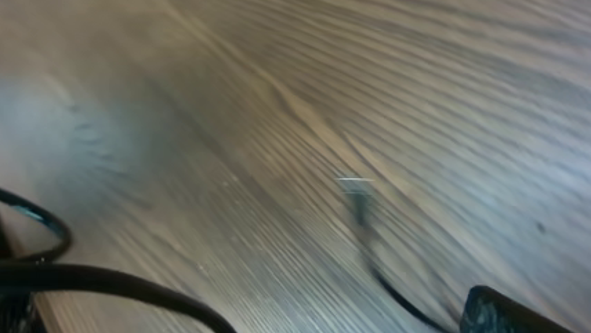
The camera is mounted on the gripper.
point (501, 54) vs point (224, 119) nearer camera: point (501, 54)
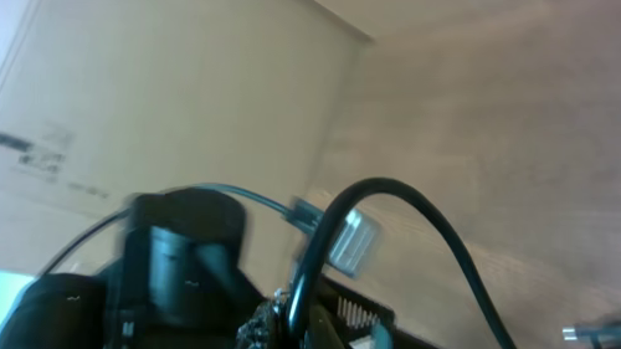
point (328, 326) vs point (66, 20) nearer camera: point (328, 326)
